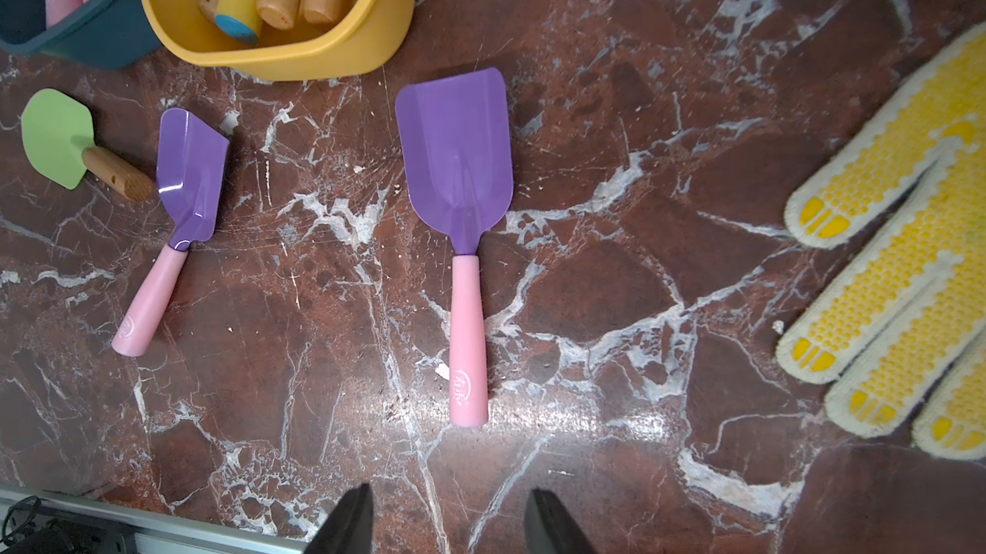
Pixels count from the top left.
- How far to the left or right of where the gripper is pointing is the purple shovel at <192, 147>, in inches?
= 7.9 to the left
- How far does the TCP still need to travel forward to reach the level of the purple shovel at <192, 147>, in inches? Digits only.
= 9.6
- How far do the arm's fingertips sit from the yellow-dotted glove, in inches? Digits only.
= 9.2
- If I want the jaws centered on the purple shovel at <192, 147> vertically in the wrist view, how far up or down do I go, in inches?
= 2.1 up
